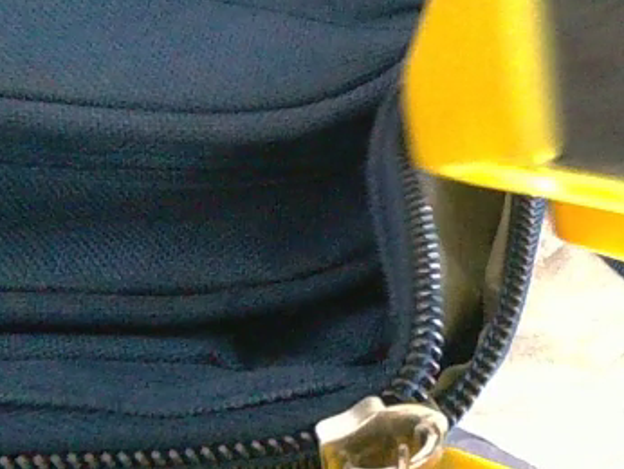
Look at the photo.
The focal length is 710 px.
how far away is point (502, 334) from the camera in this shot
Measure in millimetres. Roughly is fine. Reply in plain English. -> The estimated depth of point (502, 334) from the camera is 99mm.
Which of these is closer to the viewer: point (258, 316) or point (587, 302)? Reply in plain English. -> Of point (258, 316) and point (587, 302), the lower depth value goes to point (258, 316).
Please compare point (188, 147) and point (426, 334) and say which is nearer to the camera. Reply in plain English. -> Between point (188, 147) and point (426, 334), the one more in the foreground is point (426, 334).
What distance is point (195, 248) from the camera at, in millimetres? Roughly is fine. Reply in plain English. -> The camera depth at point (195, 248) is 138mm.
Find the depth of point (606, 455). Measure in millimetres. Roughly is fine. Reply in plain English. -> Along the camera's viewing axis, point (606, 455) is 193mm out.
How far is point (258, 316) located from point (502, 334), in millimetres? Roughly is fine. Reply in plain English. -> Measured in 3D, the distance from point (258, 316) to point (502, 334) is 55mm.
